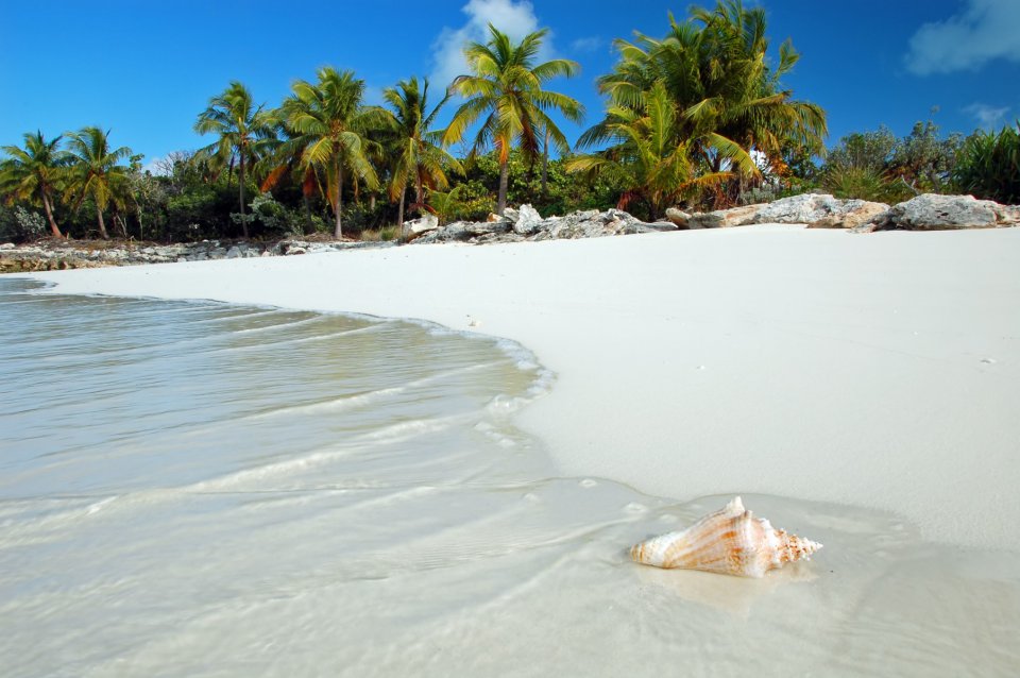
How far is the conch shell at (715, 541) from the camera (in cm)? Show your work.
Opposite edges: (643, 541), (809, 557)
Real size ≈ 34.2 cm
Apparent size = sqrt((809 - 643)^2 + (557 - 541)^2) = 167 px
Focal length ≈ 590 px
Distance from the camera = focal length * real size / apparent size = 590 * 34.2 / 167 = 120.8 cm
